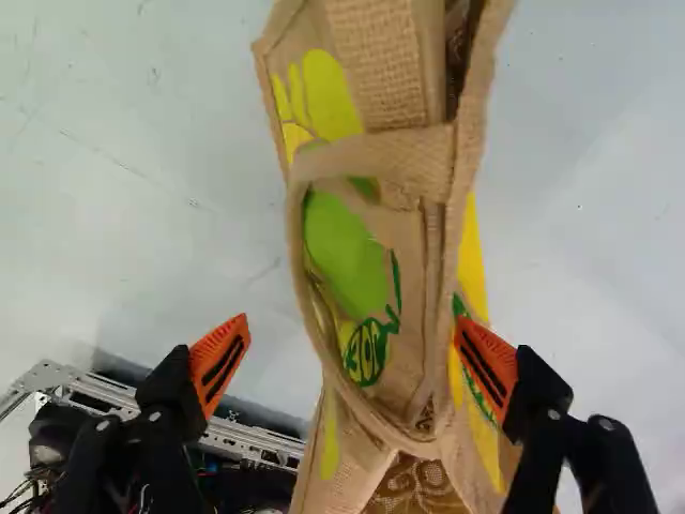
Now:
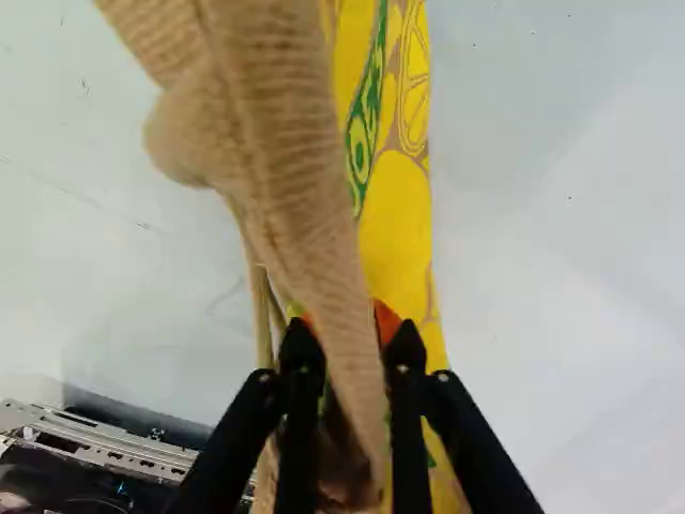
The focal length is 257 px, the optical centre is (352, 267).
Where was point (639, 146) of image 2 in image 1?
[640, 164]
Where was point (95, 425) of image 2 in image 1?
[126, 388]
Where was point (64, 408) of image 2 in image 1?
[95, 371]
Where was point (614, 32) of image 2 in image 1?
[628, 63]
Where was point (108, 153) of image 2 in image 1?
[170, 136]
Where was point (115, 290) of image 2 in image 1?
[158, 263]
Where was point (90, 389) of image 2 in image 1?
[120, 355]
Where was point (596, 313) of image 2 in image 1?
[590, 312]
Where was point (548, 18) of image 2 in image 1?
[572, 47]
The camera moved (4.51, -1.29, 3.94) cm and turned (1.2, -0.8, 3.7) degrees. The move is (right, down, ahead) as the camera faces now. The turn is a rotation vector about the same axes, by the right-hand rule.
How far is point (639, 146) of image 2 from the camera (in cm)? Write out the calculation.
Match in image 1: (640, 164)
Lens distortion: too large to triangulate
Estimated depth ≈ 31.5 cm
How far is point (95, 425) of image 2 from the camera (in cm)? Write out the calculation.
Match in image 1: (126, 388)
Lens distortion: too large to triangulate
Estimated depth ≈ 41.8 cm
